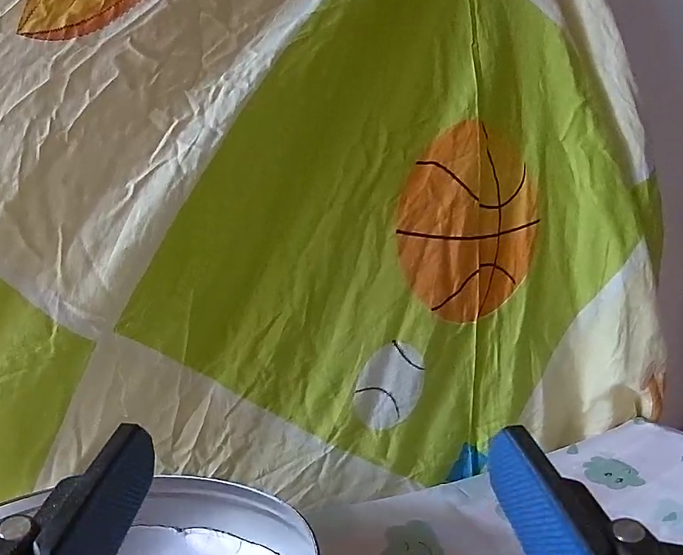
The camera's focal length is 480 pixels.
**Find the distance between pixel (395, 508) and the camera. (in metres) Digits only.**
0.345

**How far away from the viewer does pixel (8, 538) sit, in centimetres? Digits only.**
5.9

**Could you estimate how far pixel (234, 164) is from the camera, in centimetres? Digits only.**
32.6

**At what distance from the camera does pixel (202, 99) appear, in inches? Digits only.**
12.5

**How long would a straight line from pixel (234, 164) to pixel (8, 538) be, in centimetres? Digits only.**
29.6

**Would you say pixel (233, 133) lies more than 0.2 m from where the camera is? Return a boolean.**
True

